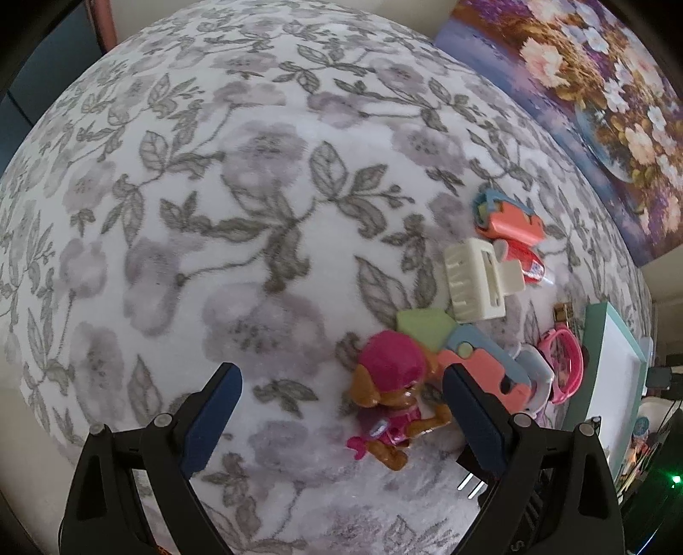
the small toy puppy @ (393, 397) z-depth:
11.4 cm
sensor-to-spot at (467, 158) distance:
19.6 cm
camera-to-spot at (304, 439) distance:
13.7 cm
